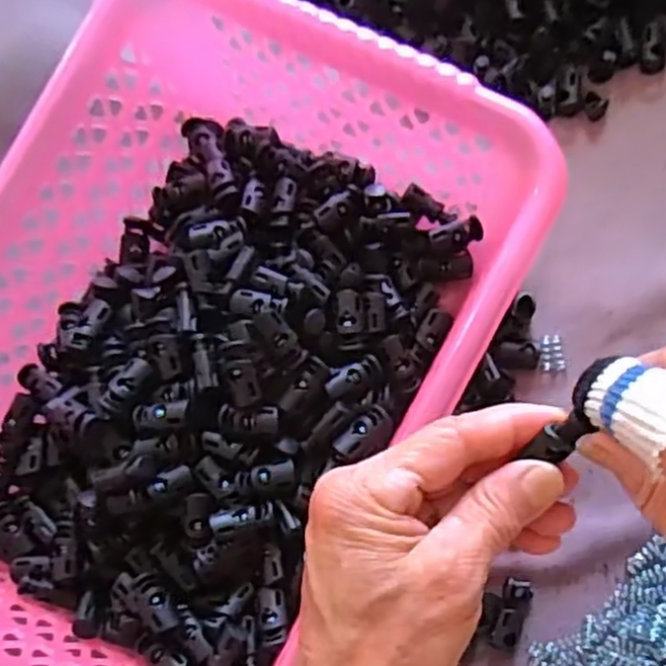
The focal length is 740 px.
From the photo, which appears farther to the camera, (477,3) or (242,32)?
(477,3)

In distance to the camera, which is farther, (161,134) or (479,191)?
(161,134)

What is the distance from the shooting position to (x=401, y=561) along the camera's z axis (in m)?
0.205

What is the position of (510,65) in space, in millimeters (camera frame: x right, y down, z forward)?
(92, -129, 399)

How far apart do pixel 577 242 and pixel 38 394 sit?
272 mm

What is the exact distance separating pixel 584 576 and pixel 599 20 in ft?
0.901

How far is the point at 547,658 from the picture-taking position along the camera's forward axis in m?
0.312

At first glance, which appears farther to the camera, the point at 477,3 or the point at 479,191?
the point at 477,3

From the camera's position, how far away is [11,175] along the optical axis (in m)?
0.351

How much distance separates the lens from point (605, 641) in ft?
1.015

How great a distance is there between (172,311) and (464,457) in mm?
177

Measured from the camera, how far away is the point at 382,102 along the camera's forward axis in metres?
0.351

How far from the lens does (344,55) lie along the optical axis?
0.352 meters

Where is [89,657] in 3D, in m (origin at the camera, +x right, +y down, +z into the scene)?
(-0.108, 0.145, 0.319)

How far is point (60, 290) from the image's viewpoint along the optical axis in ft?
1.256

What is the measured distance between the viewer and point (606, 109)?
39.1 cm

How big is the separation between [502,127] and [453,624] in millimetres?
207

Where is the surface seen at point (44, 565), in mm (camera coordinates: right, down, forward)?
(-136, 113, 353)

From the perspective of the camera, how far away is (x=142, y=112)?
1.297ft

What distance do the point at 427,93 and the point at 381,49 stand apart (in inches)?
1.07

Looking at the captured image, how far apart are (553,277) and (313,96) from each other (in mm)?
141
